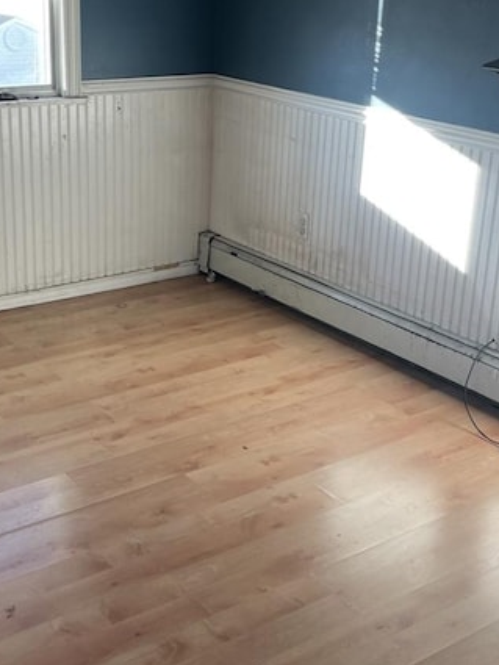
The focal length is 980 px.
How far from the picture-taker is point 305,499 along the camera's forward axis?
3.05 meters

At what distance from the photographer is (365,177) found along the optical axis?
4073 mm

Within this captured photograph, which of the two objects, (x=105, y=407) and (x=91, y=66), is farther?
(x=91, y=66)

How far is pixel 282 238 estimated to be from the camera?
15.0ft

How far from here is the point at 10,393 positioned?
144 inches

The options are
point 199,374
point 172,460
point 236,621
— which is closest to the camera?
point 236,621

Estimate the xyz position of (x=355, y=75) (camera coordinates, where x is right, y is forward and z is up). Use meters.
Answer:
(0.44, 4.03, 1.06)

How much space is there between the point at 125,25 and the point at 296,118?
895mm

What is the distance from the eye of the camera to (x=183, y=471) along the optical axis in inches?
125

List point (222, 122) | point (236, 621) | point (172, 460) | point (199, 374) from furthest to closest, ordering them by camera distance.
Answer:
1. point (222, 122)
2. point (199, 374)
3. point (172, 460)
4. point (236, 621)

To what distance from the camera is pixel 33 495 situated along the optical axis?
3.01 m

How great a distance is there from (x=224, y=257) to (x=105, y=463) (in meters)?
1.89

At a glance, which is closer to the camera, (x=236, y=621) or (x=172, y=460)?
(x=236, y=621)

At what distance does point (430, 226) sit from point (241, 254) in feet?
3.96

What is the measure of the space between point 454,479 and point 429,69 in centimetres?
155

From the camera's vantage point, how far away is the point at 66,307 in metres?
4.53

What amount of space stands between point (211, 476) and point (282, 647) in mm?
806

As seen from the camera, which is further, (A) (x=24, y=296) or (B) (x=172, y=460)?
(A) (x=24, y=296)

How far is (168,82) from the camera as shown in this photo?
4622 mm

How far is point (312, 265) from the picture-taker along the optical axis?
4457mm

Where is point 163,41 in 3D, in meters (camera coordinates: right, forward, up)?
(-0.41, 4.56, 1.37)

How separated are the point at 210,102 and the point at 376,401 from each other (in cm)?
188

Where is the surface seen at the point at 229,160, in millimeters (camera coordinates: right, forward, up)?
(-101, 4790, 846)
